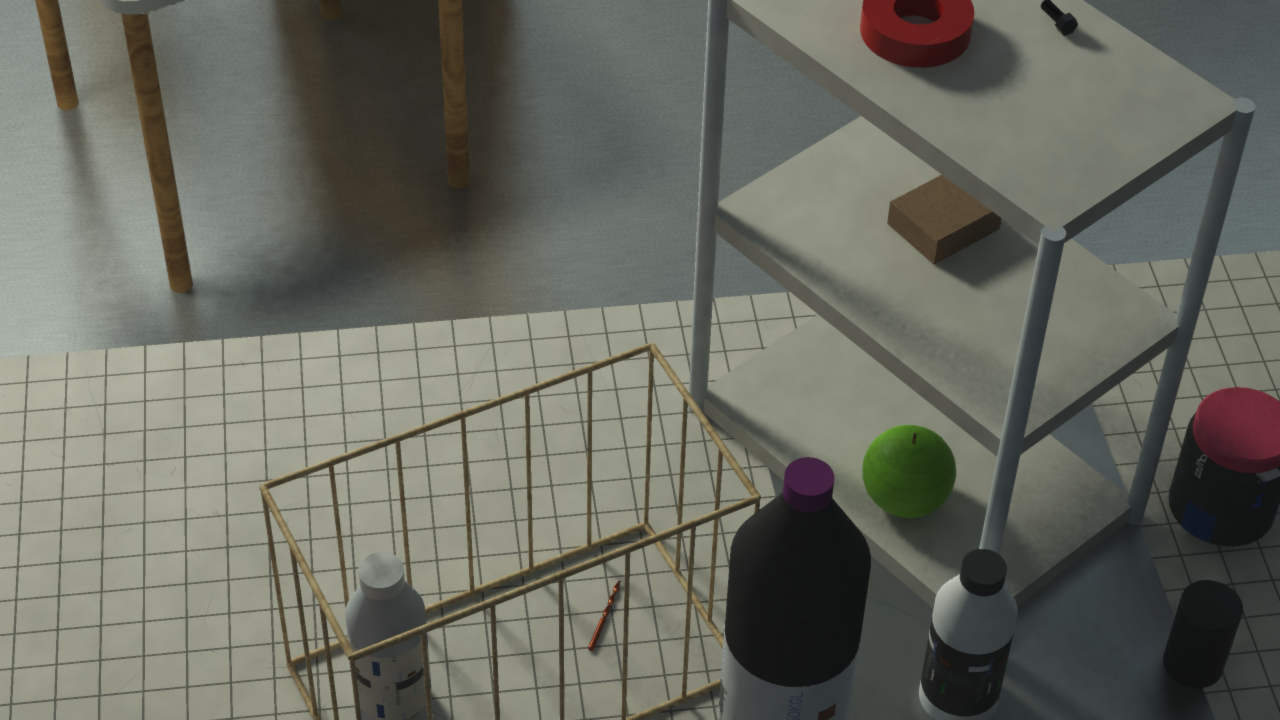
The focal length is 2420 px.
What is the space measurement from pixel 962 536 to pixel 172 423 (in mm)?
613

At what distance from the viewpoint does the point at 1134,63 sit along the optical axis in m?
1.553

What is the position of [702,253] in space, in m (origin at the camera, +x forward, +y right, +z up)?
(1.765, 0.046, 0.078)

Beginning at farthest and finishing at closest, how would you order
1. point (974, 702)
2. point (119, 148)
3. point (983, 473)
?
point (119, 148) → point (983, 473) → point (974, 702)

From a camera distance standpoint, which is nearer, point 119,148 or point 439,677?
point 439,677

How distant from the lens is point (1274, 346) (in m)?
1.957

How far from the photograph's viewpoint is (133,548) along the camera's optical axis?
179.7 cm

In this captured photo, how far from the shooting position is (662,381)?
191.9 cm

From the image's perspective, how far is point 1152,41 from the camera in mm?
3300

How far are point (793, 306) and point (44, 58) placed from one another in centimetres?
159.8

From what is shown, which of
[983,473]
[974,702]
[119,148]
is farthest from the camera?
[119,148]

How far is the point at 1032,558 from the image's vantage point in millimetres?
1782

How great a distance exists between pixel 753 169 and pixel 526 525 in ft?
4.481

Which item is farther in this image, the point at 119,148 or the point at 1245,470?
the point at 119,148

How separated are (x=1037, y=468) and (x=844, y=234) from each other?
0.851ft

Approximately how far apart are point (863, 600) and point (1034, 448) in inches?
15.30

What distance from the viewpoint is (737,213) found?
1738 millimetres

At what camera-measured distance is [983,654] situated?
5.367ft

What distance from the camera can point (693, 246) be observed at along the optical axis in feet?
9.894

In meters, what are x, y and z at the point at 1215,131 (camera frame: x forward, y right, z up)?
(1.522, 0.362, 0.144)

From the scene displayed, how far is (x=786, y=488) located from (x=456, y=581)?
408 millimetres

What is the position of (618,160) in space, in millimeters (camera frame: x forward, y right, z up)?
(3120, -28, 257)
